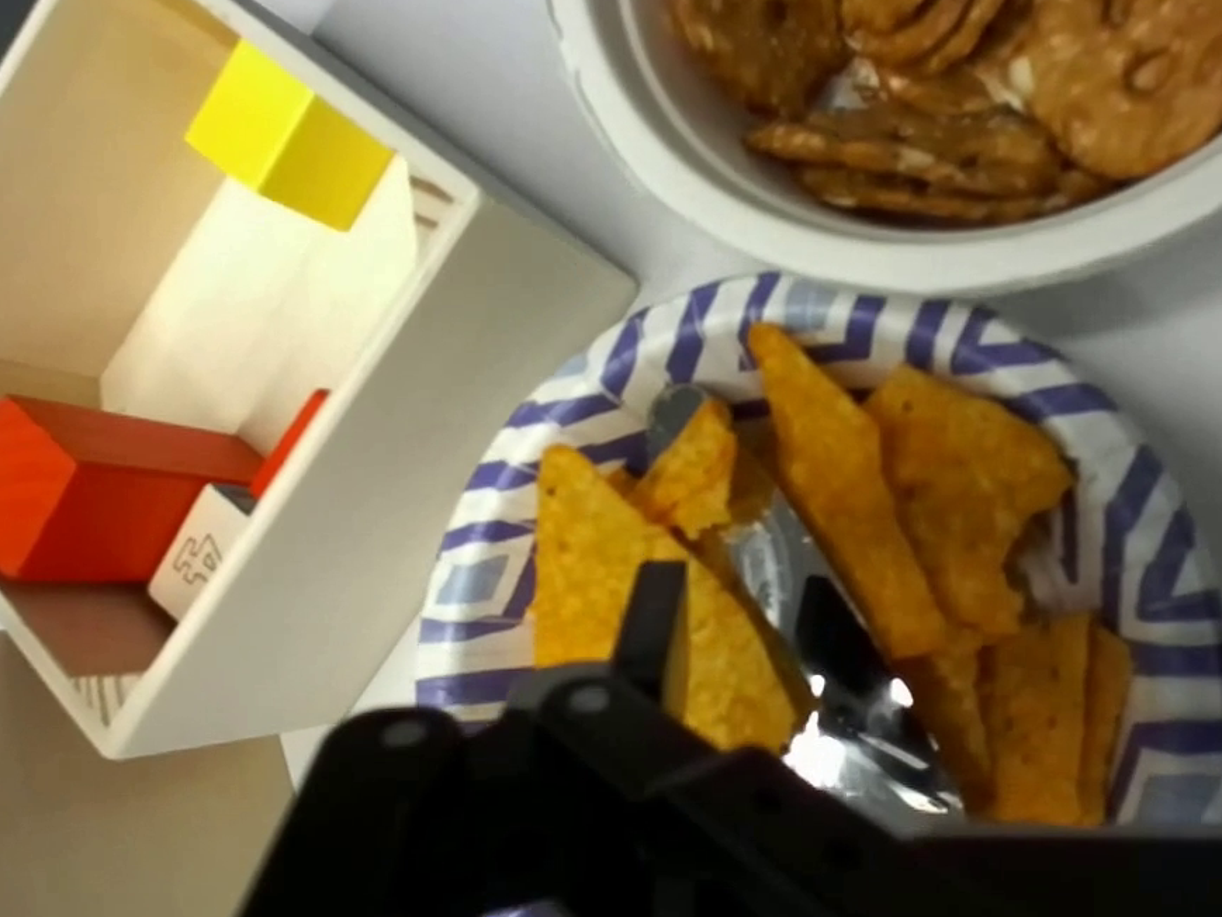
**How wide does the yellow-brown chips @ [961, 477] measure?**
2.8 cm

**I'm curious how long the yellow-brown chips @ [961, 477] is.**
4.2 cm

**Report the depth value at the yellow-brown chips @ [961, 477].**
17.1 cm

